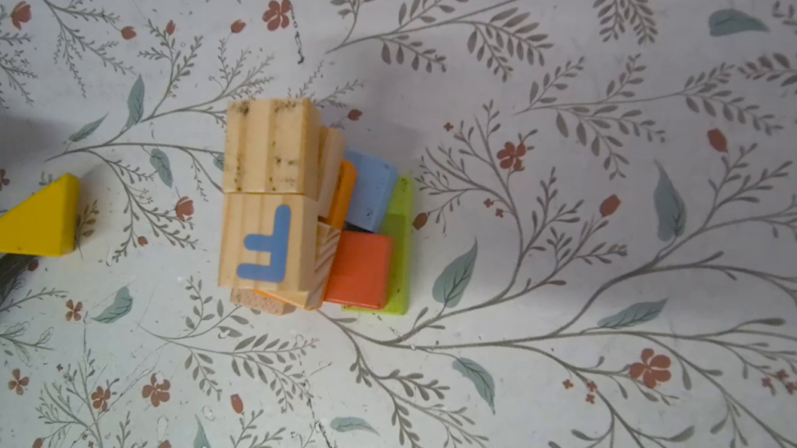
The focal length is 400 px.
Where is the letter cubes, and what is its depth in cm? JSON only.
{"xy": [269, 200], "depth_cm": 13.2}
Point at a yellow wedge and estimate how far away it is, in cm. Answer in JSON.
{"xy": [37, 224], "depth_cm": 21.7}
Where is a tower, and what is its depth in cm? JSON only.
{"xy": [357, 255], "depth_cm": 16.9}
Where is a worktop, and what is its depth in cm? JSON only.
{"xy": [618, 404], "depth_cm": 17.6}
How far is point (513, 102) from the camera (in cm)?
19.0
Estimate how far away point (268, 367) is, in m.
0.21
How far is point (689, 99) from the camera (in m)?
0.18
